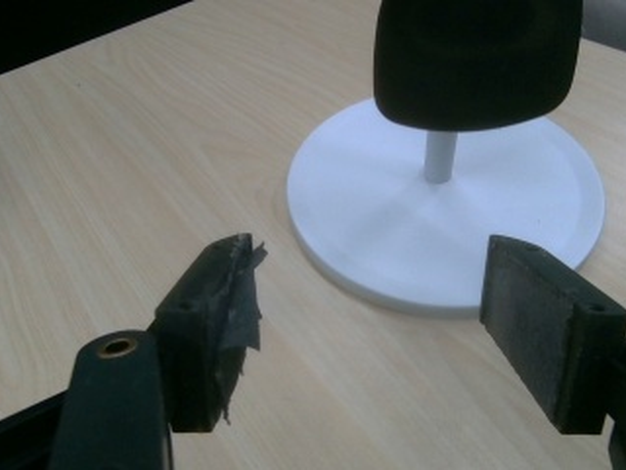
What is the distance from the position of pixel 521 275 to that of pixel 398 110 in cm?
11.2

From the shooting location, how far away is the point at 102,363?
0.207 ft

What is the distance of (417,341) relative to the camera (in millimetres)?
224

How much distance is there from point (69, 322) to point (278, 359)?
13.4cm

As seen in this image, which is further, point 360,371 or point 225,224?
point 225,224

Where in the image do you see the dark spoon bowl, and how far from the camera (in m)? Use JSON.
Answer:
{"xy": [478, 59], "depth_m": 0.160}

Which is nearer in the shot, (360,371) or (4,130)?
(360,371)

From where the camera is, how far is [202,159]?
1.127ft

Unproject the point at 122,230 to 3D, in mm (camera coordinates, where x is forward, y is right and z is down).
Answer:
(306, -135, -3)

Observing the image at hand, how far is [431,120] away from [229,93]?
0.890ft

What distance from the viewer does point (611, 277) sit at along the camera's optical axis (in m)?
0.23

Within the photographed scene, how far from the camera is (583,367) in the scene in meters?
0.07

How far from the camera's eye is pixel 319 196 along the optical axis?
0.934ft

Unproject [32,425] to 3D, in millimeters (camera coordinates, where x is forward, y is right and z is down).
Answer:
(62, -40, 28)

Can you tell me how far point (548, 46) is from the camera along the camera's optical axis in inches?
6.16

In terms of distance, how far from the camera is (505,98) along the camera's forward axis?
169 mm

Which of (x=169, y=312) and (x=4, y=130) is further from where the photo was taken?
(x=4, y=130)

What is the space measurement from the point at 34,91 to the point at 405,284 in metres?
0.44
